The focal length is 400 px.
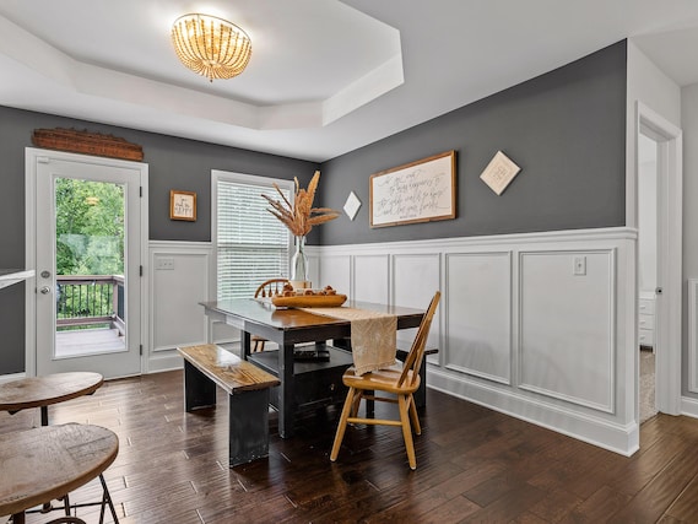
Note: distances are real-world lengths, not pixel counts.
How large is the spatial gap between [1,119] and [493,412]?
4.65 m

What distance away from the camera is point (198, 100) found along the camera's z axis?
11.9ft

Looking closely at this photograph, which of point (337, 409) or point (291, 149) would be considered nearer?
point (337, 409)

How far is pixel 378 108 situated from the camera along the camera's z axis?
11.2ft

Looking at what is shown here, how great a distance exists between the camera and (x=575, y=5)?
6.84 feet

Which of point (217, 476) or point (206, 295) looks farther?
point (206, 295)

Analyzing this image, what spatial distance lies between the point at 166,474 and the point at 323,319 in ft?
3.71

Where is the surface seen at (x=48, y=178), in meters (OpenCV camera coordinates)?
(-2.66, -0.74, 3.54)

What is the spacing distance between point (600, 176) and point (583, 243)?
431 mm

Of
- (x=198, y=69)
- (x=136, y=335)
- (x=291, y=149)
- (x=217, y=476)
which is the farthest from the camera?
(x=291, y=149)

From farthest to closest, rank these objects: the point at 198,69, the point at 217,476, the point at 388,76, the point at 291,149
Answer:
the point at 291,149 → the point at 388,76 → the point at 198,69 → the point at 217,476

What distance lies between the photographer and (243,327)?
2.40 m

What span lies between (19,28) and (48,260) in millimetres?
1844

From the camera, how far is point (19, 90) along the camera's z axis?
120 inches

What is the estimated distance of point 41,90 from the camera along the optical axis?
9.98 ft

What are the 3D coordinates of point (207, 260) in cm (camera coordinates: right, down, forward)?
(-155, -1, 438)

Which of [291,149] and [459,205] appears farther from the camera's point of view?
[291,149]

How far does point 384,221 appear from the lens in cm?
418

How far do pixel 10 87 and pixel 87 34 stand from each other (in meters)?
0.88

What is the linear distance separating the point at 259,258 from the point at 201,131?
5.07 ft

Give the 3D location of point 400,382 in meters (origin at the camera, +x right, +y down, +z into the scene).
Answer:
(0.28, 0.66, 2.17)

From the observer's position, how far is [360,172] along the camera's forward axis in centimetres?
459

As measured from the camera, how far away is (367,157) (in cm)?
448
